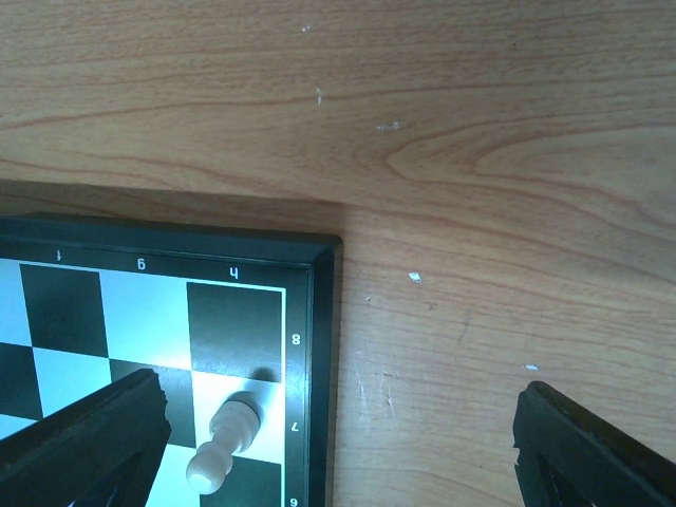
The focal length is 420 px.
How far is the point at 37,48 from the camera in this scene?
139 mm

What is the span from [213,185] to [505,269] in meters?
0.098

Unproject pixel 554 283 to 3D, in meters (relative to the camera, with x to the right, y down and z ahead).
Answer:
(0.066, 0.009, 0.126)

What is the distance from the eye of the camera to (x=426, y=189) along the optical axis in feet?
0.415

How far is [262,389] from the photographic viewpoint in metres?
0.135

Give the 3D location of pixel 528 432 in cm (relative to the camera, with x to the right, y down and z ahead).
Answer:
(4.0, 3.8, 8.6)

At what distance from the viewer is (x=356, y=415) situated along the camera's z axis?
5.91 inches

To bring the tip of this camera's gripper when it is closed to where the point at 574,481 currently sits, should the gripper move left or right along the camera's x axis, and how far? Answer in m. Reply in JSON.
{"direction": "right", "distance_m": 0.039}

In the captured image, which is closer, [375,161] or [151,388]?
[151,388]

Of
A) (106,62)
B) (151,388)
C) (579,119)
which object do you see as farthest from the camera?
(106,62)

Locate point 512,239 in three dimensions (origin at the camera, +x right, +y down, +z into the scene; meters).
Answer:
(0.053, -0.004, 0.125)

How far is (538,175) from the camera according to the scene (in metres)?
0.119

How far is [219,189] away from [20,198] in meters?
0.082

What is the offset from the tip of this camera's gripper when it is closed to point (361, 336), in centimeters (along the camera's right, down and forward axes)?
(0.7, -0.5, 4.7)

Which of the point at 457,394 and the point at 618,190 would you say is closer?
the point at 618,190

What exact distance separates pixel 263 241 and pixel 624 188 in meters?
0.105

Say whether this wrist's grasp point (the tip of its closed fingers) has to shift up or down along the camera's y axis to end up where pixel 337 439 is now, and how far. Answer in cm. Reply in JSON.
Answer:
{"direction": "down", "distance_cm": 3.6}

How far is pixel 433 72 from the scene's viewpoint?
11.8cm

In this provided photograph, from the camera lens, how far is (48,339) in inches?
5.79

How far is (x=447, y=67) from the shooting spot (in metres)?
0.117

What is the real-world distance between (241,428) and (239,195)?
75 millimetres

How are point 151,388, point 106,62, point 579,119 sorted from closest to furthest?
1. point 151,388
2. point 579,119
3. point 106,62

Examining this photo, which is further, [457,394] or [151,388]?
[457,394]

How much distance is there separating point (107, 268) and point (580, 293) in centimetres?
15.0

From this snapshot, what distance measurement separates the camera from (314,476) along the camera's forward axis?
14.2cm

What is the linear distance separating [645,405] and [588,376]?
0.064ft

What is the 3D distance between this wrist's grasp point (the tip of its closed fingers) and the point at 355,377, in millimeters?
52
